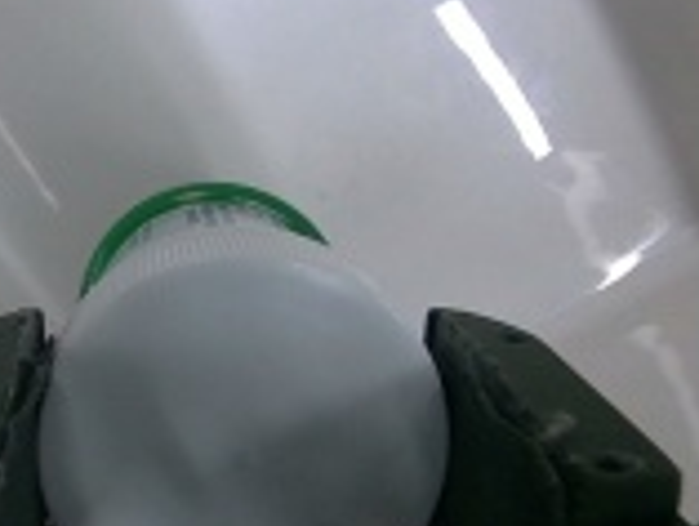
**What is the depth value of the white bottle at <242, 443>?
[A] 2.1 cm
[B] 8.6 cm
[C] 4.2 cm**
B

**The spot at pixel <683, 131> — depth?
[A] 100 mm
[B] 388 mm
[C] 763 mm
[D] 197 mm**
D

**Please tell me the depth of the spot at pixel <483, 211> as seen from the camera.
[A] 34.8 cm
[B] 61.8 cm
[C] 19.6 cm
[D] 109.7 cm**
C

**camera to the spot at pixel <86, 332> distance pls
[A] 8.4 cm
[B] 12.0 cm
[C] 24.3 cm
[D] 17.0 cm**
A

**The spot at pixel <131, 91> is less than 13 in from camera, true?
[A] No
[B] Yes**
B

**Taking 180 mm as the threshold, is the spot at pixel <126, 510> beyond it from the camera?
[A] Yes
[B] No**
B

